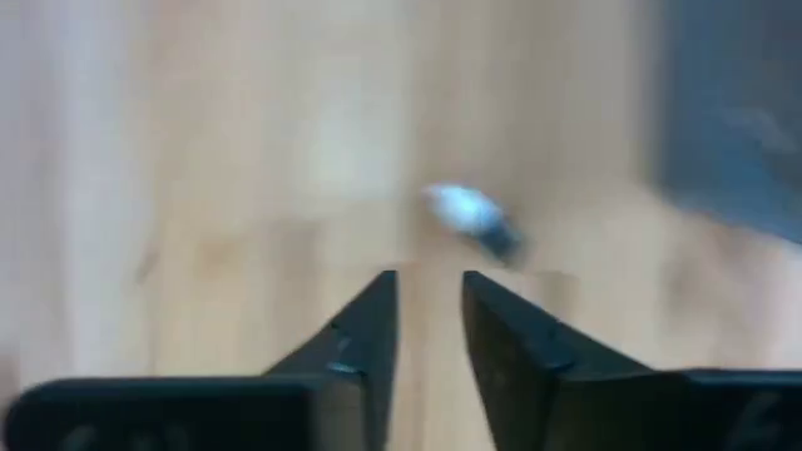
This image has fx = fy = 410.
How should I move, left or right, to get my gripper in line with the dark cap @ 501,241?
right
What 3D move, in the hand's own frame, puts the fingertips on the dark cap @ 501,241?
right 4.1 cm, down 2.4 cm, forward 9.4 cm
